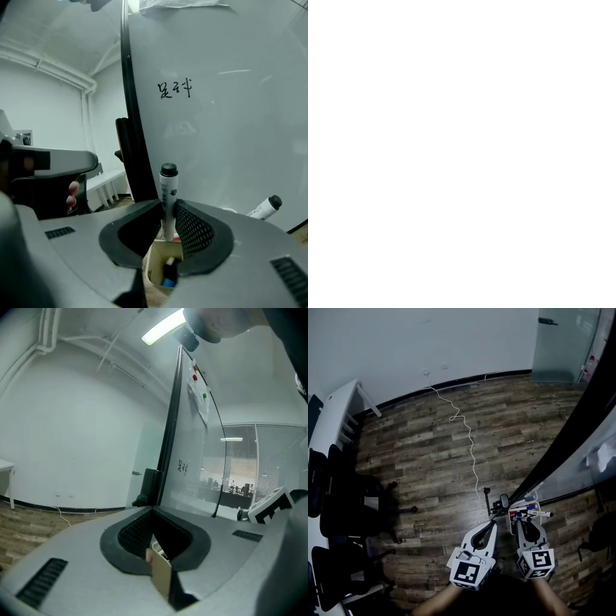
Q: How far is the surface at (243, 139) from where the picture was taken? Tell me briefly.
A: Close to 10.3 cm.
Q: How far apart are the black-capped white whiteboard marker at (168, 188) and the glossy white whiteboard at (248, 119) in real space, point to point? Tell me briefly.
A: approx 13.9 cm
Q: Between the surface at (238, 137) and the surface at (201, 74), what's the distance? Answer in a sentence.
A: I'd say 10.1 cm.
